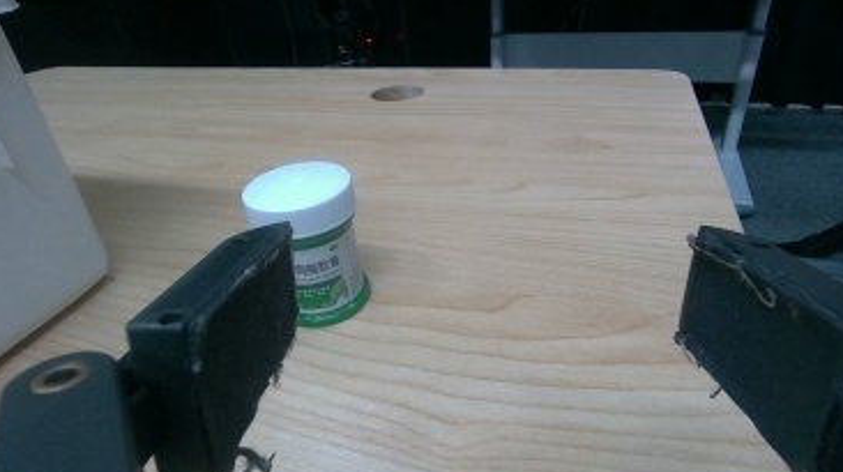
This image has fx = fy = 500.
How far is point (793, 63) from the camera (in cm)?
203.9
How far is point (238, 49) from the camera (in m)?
2.166
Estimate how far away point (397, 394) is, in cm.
16.8
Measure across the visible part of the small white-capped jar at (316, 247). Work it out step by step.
True size ≈ 6.5 cm
Edge pixels: (288, 164), (340, 319)
Apparent size = √((340 - 288)² + (319 - 164)²) = 163 px
